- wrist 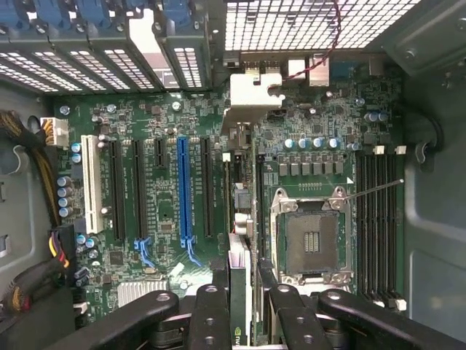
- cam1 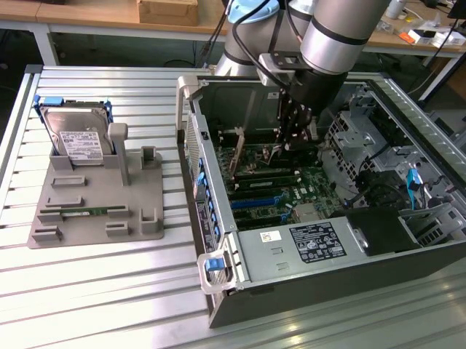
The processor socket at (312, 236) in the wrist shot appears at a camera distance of 269 mm.
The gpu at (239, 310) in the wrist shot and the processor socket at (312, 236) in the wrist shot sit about 160 mm from each other.
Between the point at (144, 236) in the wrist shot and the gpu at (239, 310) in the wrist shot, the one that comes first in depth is the gpu at (239, 310) in the wrist shot.
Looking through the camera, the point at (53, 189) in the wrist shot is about 252 mm away.
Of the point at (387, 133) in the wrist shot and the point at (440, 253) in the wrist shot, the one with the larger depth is the point at (387, 133) in the wrist shot.
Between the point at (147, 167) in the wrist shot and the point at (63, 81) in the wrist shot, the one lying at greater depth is the point at (147, 167) in the wrist shot.
